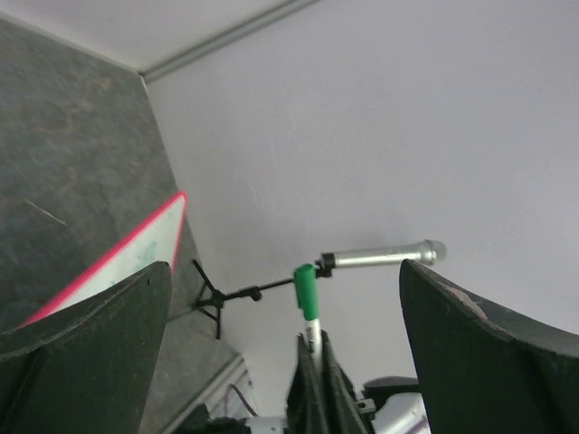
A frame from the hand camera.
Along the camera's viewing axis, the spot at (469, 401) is 9 centimetres out.
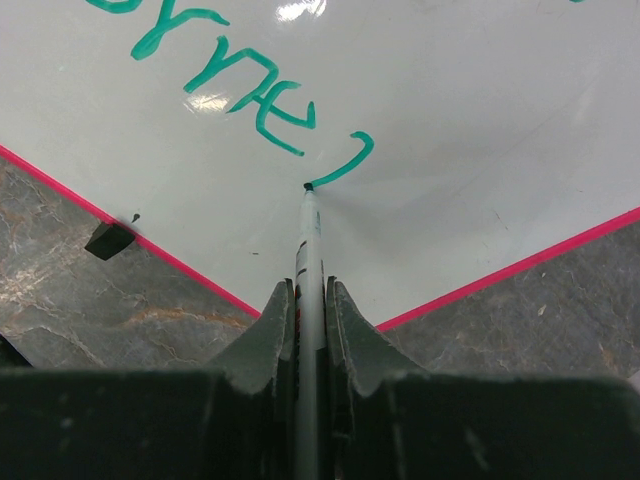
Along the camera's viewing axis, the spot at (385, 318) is 24 centimetres out.
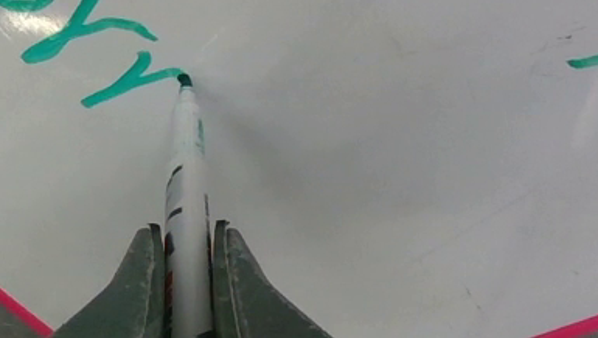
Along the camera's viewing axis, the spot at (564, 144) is 19 centimetres out.
